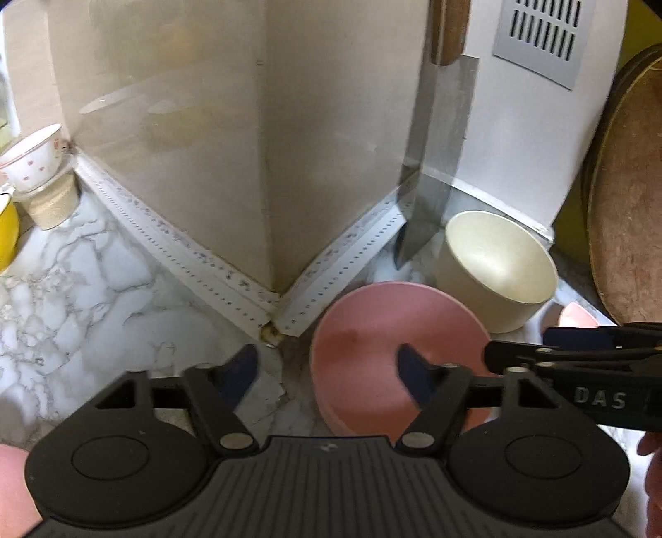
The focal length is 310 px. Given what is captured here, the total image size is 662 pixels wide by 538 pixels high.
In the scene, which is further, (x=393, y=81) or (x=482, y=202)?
(x=482, y=202)

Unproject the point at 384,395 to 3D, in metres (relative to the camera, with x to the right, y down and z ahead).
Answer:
(0.039, 0.084, 0.201)

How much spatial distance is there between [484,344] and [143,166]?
255mm

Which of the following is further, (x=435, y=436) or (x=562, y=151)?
(x=562, y=151)

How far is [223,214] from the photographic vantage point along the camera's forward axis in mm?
146

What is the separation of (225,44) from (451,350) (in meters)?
0.212

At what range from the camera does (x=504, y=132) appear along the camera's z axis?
0.238 metres

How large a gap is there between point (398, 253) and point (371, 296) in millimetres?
93

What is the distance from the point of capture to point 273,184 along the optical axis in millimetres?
119

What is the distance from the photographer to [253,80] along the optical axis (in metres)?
0.084

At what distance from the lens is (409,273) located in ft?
0.935

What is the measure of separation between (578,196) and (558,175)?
4.0cm

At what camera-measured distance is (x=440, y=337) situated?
201 millimetres

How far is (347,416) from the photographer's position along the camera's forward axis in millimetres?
188

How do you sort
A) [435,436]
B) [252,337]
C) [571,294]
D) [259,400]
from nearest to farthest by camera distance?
[435,436] < [252,337] < [259,400] < [571,294]

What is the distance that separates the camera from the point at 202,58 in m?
0.088

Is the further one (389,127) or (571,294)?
(571,294)

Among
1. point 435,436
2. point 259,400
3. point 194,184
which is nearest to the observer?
point 435,436

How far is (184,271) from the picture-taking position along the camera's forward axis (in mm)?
196

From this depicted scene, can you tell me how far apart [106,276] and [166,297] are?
0.084 metres

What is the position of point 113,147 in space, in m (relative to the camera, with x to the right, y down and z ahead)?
(-0.184, -0.110, 0.203)

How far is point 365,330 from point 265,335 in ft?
0.236

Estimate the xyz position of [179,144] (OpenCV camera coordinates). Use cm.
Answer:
(-7.4, -6.5, 13.3)
